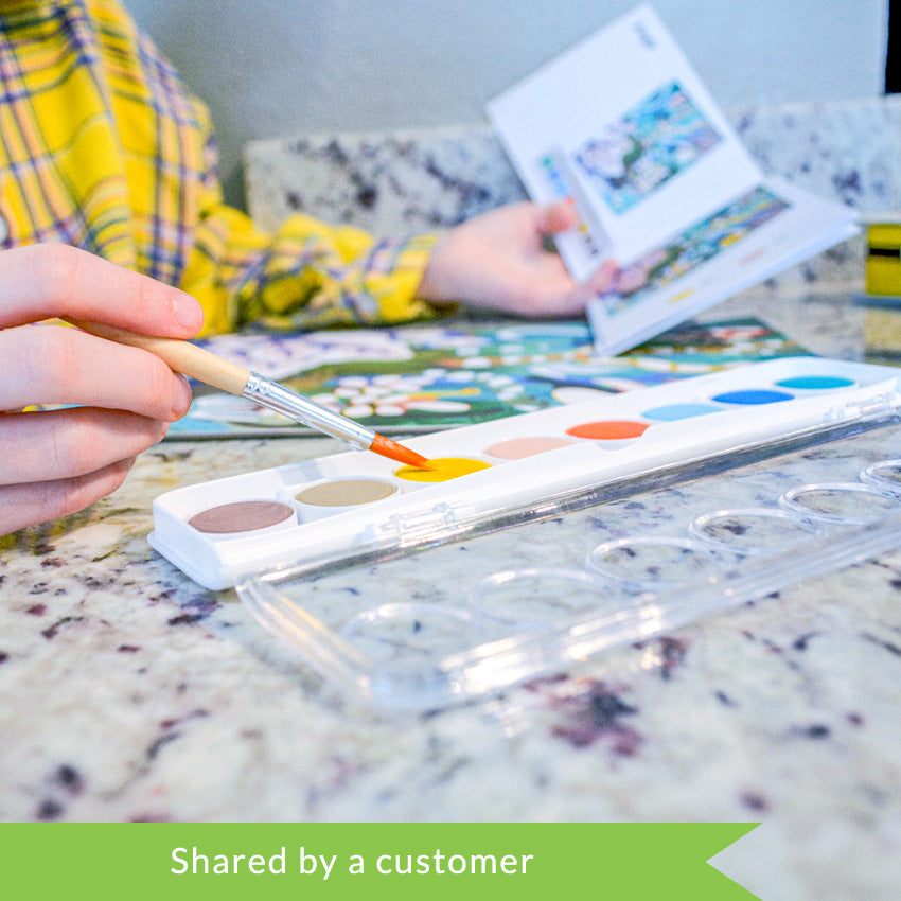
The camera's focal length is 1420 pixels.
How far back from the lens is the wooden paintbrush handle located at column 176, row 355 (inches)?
The depth is 11.3 inches.
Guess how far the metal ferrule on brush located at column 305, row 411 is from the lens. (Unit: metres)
I'd estimate 0.300 metres.
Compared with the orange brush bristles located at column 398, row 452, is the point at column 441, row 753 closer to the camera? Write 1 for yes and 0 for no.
1
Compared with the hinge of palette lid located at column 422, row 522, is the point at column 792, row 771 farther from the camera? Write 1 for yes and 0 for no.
0
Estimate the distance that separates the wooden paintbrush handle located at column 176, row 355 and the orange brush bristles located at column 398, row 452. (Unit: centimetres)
The distance is about 5.1 centimetres.
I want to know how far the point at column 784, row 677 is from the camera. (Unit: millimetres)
I'd say 229 millimetres.
